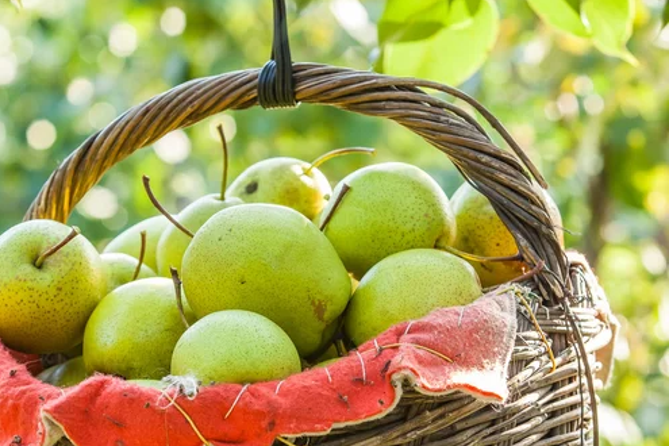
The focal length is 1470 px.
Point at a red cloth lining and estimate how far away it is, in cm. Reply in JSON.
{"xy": [212, 410], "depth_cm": 66.3}
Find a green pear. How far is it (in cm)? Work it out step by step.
Position in the image: (268, 270)
Edges: (191, 241), (346, 303)
Apparent span = sqrt((346 - 191)^2 + (303 - 241)^2) = 167 px
Physical span ≈ 8.8 cm
Distance from the camera = focal length * physical span / apparent span = 1470 * 8.8 / 167 = 77.5 cm
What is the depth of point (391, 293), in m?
0.759
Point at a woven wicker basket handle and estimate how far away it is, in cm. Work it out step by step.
Position in the image: (346, 96)
Edges: (91, 137), (541, 177)
Apparent span = sqrt((541 - 91)^2 + (177 - 137)^2) = 452 px
Physical span ≈ 23.2 cm
Distance from the camera = focal length * physical span / apparent span = 1470 * 23.2 / 452 = 75.5 cm
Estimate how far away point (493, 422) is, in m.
0.717
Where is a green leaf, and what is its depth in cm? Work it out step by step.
Position in the image: (435, 30)
Edges: (380, 23), (496, 38)
Apparent span = sqrt((496 - 380)^2 + (38 - 23)^2) = 117 px
Physical span ≈ 6.9 cm
Distance from the camera = focal length * physical span / apparent span = 1470 * 6.9 / 117 = 86.7 cm
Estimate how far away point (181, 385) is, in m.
0.674
